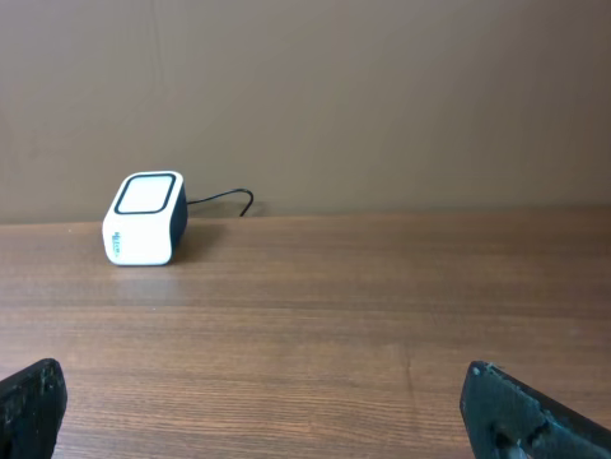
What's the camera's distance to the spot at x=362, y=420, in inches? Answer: It's 11.9 inches away.
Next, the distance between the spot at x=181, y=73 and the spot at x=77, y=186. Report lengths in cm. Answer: Approximately 25.8 centimeters.
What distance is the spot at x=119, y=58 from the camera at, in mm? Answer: Its depth is about 542 millimeters.
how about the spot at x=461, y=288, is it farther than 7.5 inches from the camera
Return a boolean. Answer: true
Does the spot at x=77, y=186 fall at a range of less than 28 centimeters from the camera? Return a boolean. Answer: false
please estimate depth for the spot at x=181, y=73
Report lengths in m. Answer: Roughly 0.549 meters.
